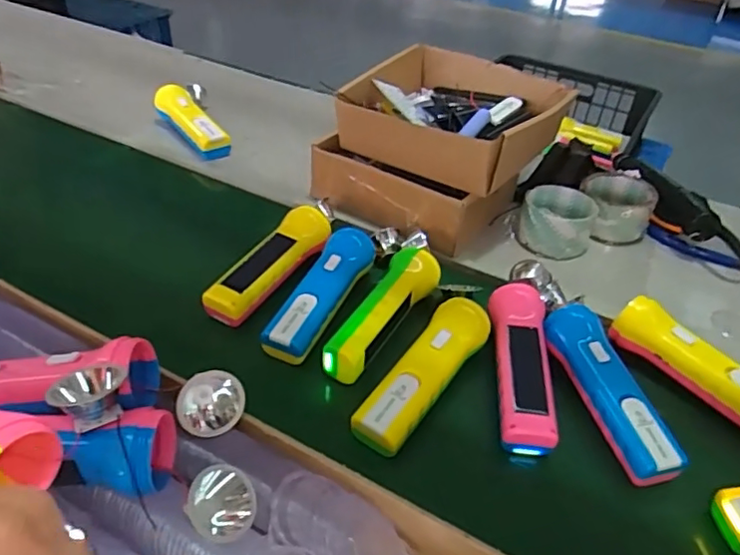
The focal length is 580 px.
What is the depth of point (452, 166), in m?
0.63
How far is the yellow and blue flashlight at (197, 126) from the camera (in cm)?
80.9
